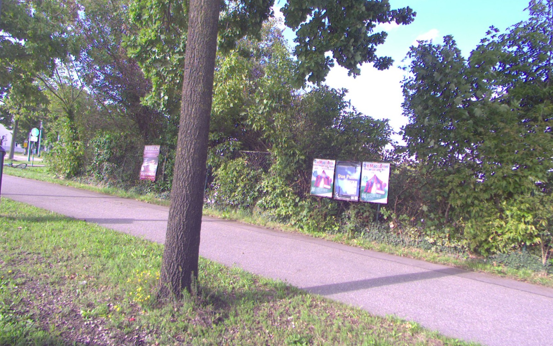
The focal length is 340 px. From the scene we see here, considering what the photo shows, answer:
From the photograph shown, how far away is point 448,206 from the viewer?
6.94 meters

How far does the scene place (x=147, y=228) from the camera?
6806 mm

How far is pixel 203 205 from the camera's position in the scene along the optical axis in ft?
11.1

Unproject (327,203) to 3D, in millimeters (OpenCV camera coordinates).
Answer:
(1233, 712, 7967)

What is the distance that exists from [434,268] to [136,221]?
6.16 meters

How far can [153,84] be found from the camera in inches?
230

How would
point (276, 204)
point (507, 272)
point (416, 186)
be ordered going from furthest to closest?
1. point (276, 204)
2. point (416, 186)
3. point (507, 272)

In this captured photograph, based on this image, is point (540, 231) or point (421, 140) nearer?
point (540, 231)

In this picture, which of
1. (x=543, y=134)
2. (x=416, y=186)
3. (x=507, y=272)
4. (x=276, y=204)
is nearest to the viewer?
(x=507, y=272)

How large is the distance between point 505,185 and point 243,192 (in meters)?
5.95

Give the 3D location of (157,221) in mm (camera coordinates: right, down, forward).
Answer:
(-2738, 1081, 7741)

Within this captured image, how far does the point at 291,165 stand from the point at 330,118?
4.83 ft

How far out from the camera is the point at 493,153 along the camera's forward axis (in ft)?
20.9

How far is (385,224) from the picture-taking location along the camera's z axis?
797cm

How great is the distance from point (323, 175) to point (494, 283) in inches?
159

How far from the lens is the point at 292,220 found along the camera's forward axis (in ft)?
27.4

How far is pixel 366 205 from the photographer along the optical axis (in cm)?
748

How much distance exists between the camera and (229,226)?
313 inches

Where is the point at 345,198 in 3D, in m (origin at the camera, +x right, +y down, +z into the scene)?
(1.60, 0.57, 7.71)

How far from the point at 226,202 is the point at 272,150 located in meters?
2.07

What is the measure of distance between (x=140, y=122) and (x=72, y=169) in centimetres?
377

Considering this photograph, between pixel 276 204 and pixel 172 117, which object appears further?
pixel 276 204
